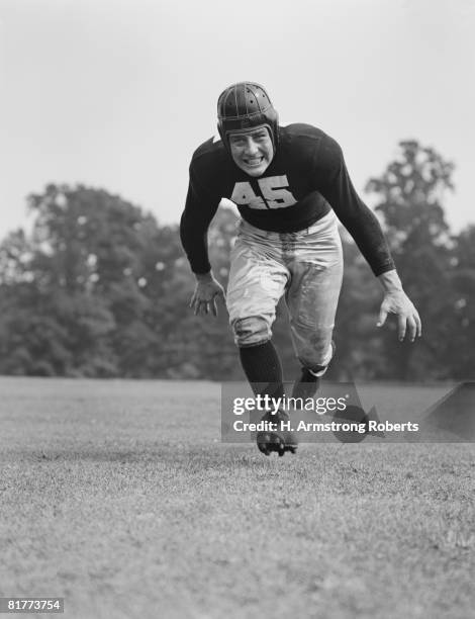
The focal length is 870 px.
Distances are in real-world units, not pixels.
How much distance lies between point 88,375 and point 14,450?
44180 mm

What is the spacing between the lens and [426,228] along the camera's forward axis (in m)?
49.4

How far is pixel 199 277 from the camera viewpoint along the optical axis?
6.82 meters

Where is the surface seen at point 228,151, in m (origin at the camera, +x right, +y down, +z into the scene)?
(-0.06, -1.03, 5.68)

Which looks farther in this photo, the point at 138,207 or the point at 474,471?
the point at 138,207

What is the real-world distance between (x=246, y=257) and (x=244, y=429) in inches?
115

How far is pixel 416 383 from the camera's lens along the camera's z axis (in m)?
40.8

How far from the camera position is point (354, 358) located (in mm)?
53125

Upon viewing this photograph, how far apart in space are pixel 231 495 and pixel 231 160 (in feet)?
7.69

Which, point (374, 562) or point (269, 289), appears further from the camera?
point (269, 289)

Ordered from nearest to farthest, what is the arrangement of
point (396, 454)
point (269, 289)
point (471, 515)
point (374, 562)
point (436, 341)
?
point (374, 562) → point (471, 515) → point (269, 289) → point (396, 454) → point (436, 341)

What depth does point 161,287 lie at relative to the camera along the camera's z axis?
58.9 m

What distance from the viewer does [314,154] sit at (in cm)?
570

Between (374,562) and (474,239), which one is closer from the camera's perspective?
(374,562)

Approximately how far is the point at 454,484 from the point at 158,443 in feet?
11.7

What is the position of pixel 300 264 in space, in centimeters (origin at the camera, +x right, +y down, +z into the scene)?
(46, -32, 627)

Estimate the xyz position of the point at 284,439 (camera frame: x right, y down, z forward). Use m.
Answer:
(0.31, 0.85, 5.66)

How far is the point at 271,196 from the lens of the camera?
19.3 ft

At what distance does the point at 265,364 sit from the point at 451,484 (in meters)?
1.47

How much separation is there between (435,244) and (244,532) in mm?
48638

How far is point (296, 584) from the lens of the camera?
9.39 feet

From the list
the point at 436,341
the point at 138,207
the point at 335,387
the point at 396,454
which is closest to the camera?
the point at 396,454

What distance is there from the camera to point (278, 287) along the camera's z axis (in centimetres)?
603
